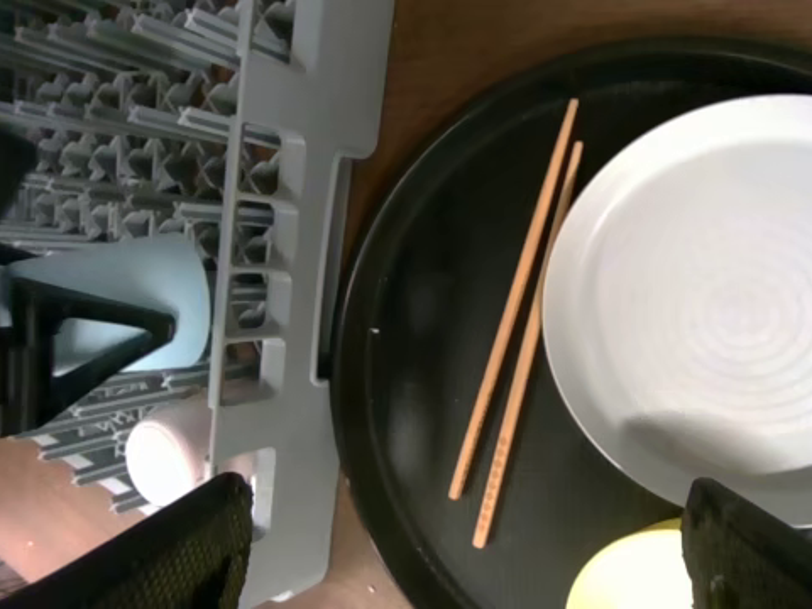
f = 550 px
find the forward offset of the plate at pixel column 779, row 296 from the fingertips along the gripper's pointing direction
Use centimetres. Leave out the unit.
15.5
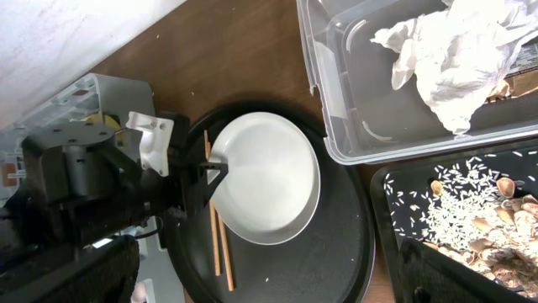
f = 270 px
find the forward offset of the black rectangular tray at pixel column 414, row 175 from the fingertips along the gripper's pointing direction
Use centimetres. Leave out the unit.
19.7
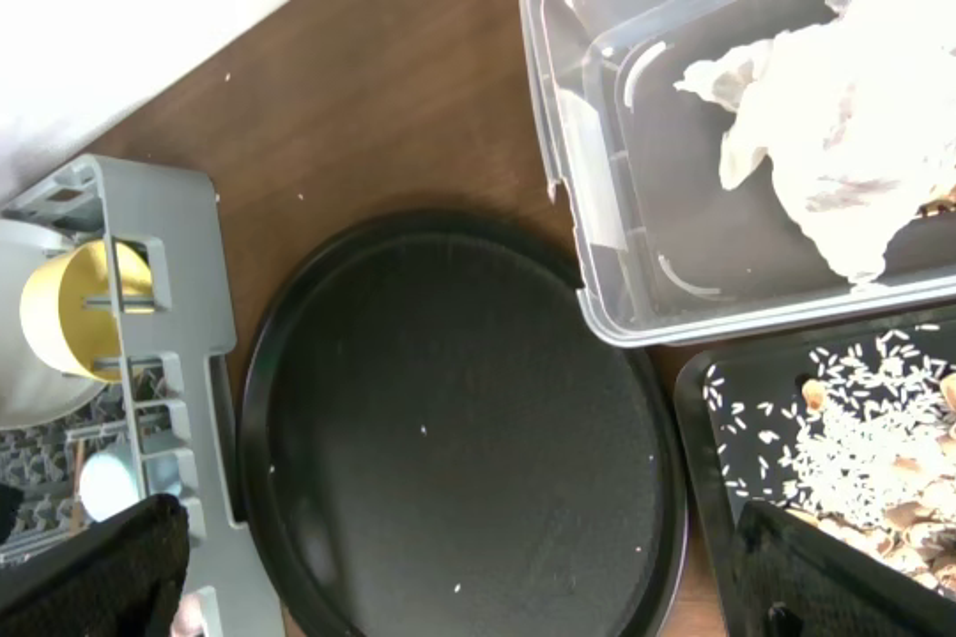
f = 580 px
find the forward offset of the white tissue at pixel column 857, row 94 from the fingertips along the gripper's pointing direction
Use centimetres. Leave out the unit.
20.5
